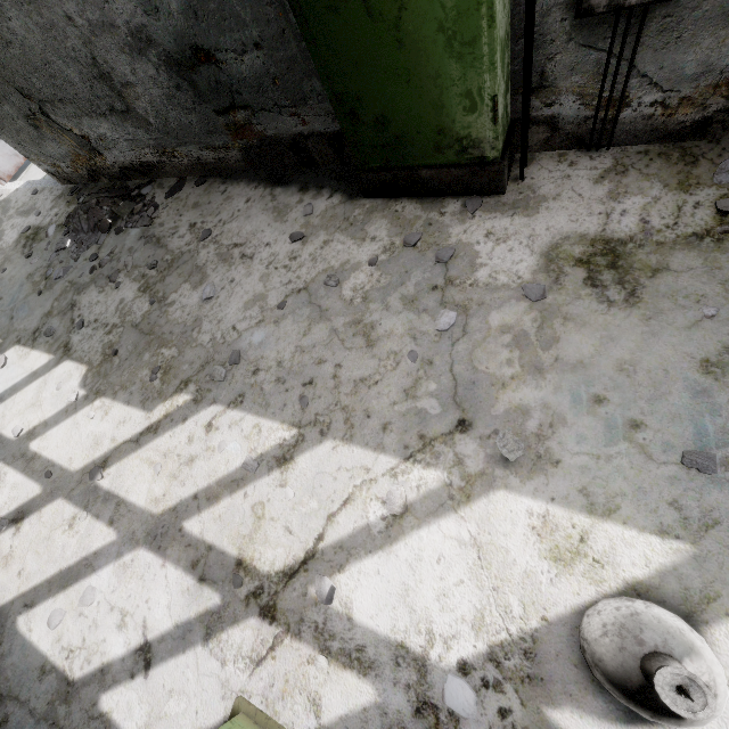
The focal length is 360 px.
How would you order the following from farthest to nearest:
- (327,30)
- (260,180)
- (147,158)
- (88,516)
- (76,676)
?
(147,158) > (260,180) > (88,516) > (76,676) > (327,30)

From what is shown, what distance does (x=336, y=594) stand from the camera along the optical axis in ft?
8.23

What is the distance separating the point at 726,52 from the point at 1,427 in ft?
25.3

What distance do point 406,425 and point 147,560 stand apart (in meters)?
2.51

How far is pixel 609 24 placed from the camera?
2391 millimetres

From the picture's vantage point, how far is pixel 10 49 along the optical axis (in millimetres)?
4137

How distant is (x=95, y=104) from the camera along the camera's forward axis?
453 centimetres

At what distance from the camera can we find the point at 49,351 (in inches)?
190

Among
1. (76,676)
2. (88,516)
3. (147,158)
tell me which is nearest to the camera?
(76,676)

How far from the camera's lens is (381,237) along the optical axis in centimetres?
360

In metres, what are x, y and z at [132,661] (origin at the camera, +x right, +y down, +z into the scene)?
(-1.80, 2.30, 2.82)

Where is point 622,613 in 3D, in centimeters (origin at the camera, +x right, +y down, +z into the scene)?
(132, 128, 187)

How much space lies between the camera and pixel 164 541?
313 centimetres

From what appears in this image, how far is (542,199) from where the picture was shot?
123 inches

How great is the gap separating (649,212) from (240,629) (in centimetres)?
434

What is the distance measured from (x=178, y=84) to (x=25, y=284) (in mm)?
4220

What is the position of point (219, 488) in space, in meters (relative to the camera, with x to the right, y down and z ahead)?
(-1.25, 1.07, 3.15)

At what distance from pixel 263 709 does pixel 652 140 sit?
5.09 metres

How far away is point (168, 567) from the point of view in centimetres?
303

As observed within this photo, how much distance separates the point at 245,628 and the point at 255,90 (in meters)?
4.77

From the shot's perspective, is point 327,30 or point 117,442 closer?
point 327,30

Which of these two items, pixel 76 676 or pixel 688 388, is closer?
pixel 688 388

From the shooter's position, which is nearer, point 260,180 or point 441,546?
point 441,546
